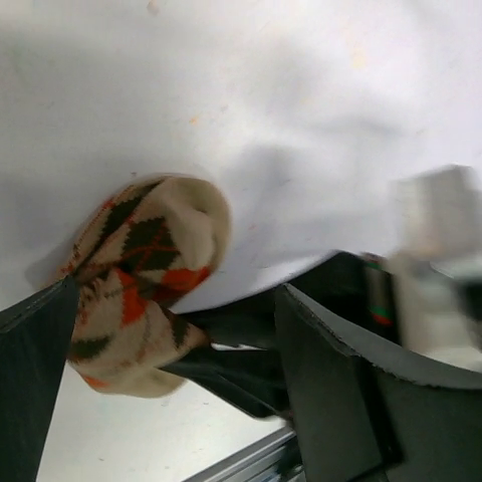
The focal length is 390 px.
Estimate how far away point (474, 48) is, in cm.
35.1
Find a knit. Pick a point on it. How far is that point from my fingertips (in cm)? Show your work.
Where the fingertips would meet: pixel (175, 290), depth ≈ 14.9 cm
Knit: pixel (156, 240), depth ≈ 19.9 cm
Ahead = object depth - fingertip depth = 19.9 - 14.9 = 5.0 cm
Right of the fingertips ≈ -1.2 cm
Down from the fingertips ≈ -1.9 cm
Distance = √(ahead² + right² + down²) = √(5.0² + (-1.2)² + (-1.9)²) = 5.5 cm
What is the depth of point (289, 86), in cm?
23.6
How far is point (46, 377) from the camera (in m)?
0.119
